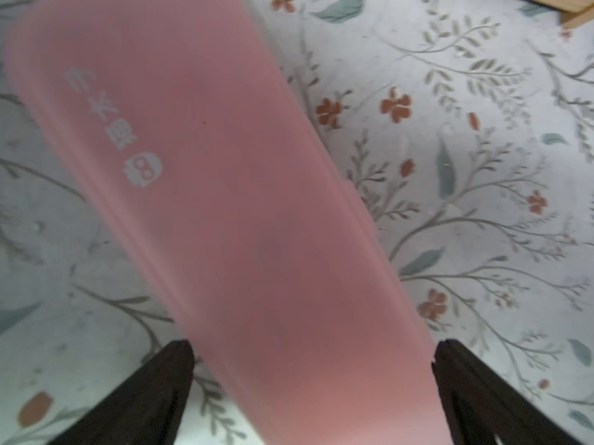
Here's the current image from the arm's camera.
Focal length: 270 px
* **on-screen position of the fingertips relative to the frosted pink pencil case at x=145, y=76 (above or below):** below
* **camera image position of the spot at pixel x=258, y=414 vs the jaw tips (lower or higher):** lower
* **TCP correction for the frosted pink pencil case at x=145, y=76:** 6.3 cm to the left / 8.2 cm up
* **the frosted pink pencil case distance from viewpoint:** 9.7 cm
